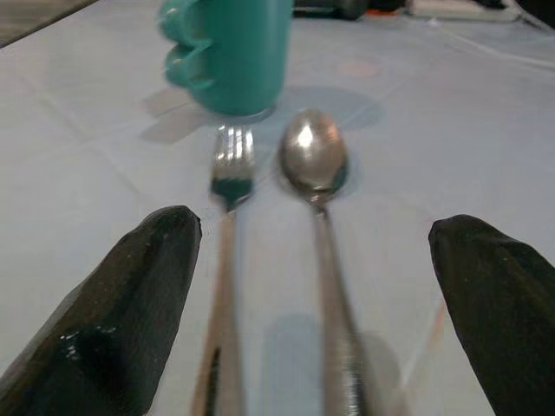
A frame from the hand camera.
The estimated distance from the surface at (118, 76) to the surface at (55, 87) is 4.9 centimetres.
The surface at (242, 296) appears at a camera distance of 13.5 centimetres.
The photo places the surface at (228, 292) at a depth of 13.6 centimetres.
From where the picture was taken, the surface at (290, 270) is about 14.7 centimetres away.
